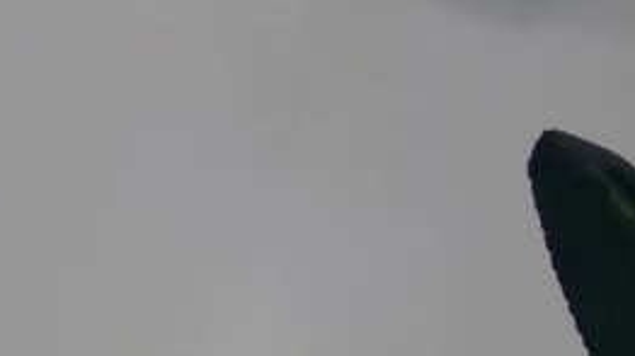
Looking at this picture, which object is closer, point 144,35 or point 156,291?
point 156,291

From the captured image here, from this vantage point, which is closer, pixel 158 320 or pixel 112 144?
pixel 158 320

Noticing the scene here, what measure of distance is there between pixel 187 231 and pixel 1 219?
71mm

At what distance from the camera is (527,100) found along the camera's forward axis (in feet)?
1.362

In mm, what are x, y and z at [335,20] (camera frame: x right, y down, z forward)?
(8, -85, 436)

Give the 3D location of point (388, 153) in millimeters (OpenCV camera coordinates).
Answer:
(30, -11, 361)

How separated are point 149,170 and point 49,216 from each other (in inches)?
1.89

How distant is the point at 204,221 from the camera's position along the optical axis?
306 millimetres

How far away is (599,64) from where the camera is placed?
455 mm

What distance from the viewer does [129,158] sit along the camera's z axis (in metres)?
0.323

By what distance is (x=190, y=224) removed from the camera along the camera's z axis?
0.303m

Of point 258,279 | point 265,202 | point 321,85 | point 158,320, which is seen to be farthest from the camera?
point 321,85

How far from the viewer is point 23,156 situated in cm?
30.8

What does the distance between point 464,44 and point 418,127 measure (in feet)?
0.274

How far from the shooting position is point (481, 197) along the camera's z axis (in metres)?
0.354

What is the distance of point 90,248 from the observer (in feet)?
0.929

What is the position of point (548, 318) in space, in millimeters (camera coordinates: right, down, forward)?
(84, 52, 312)

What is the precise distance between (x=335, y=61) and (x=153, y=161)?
0.123 meters

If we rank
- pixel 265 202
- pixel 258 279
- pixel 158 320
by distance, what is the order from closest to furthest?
1. pixel 158 320
2. pixel 258 279
3. pixel 265 202

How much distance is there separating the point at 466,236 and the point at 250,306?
0.100 metres

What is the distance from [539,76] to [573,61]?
29 mm

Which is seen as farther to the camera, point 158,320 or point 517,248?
point 517,248

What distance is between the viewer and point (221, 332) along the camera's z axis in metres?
0.271
